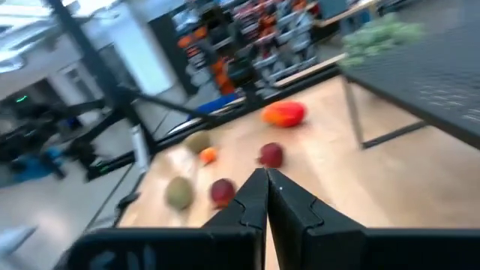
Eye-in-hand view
Q: For the gripper to distance itself from the orange-red fruit at x=222, y=191, does it need to move left or right?
A: right
Q: The gripper stays where it is. In which sideways direction in the picture should the brownish oval fruit at x=178, y=191 be moved to line up with it?
A: right
